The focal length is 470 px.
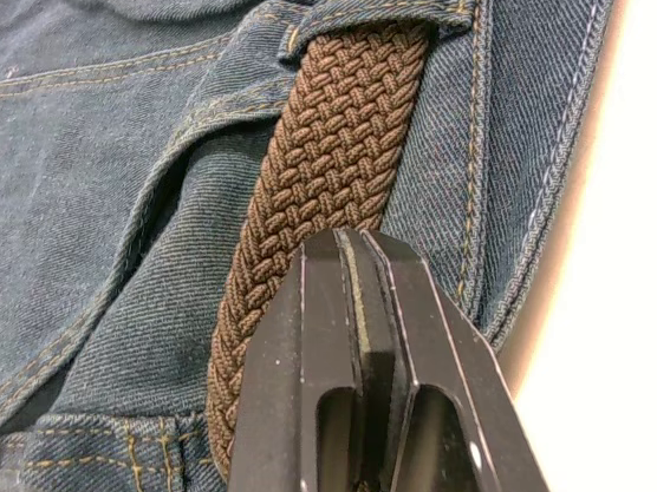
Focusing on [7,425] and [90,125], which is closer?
[7,425]

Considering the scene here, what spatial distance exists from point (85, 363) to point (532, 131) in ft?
0.35

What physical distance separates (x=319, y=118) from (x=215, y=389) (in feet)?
0.18

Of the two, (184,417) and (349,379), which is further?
(184,417)

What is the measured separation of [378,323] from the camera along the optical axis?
60 millimetres

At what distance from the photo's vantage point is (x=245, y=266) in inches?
3.48

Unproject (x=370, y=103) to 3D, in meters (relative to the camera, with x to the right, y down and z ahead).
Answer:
(0.009, -0.032, 0.103)

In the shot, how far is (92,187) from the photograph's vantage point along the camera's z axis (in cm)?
14.5

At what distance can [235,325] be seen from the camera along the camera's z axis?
85mm

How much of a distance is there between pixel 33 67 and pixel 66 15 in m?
0.03

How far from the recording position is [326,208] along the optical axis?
0.299 ft

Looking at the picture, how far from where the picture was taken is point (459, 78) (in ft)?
0.34

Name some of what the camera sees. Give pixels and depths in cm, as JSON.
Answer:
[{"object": "braided belt", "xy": [322, 162], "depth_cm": 9.3}]

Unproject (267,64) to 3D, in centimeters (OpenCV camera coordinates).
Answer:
(-1.6, -4.8, 12.2)

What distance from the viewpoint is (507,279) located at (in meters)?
0.10

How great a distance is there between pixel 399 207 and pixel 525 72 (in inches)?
1.76

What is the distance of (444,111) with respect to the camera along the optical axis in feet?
0.34

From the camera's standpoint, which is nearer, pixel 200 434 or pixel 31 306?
pixel 200 434
